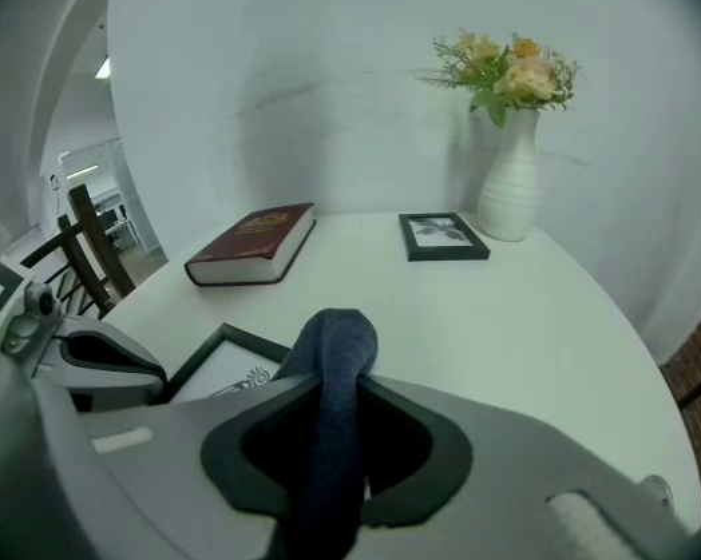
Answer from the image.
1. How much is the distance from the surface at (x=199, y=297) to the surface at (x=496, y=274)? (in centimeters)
Approx. 39.9 cm
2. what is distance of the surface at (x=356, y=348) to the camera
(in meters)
Approx. 0.108 m
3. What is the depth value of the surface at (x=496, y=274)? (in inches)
Approx. 8.6 in
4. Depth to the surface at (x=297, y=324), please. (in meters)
Approx. 0.195 m
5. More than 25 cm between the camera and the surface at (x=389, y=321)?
No
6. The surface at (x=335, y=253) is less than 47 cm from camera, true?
Yes
